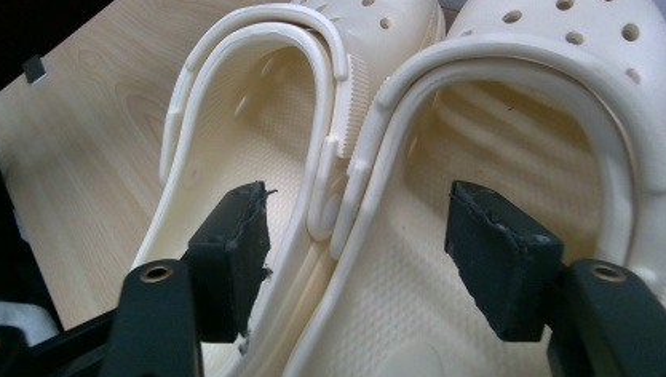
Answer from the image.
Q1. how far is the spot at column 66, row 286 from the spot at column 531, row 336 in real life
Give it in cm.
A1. 27 cm

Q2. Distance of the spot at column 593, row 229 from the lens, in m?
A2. 0.16 m

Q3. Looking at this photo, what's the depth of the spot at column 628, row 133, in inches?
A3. 4 in

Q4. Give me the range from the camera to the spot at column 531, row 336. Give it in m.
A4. 0.07 m

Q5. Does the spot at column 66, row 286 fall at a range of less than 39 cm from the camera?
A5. Yes

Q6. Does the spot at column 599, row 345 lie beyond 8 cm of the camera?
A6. No

